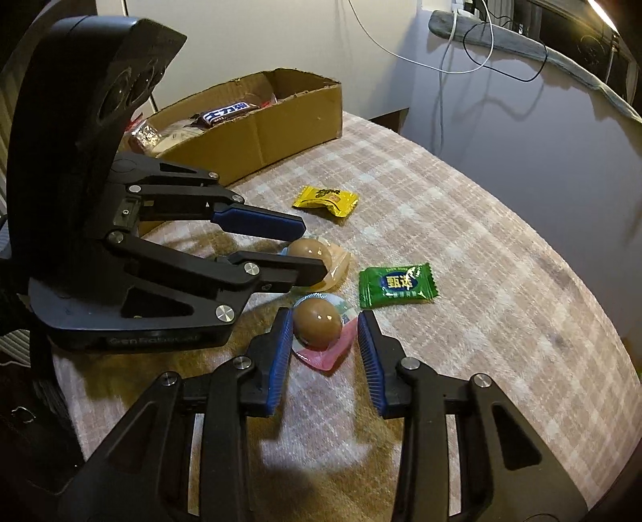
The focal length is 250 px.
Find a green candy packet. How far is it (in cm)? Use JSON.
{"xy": [395, 285], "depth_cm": 13.9}
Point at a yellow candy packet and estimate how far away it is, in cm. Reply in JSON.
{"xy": [326, 200], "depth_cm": 17.6}
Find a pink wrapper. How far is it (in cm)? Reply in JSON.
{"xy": [316, 323], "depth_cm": 11.8}
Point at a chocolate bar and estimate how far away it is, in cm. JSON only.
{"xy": [228, 112], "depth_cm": 18.6}
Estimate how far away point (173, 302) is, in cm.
7.3
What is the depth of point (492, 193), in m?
0.540
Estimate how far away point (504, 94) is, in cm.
35.8
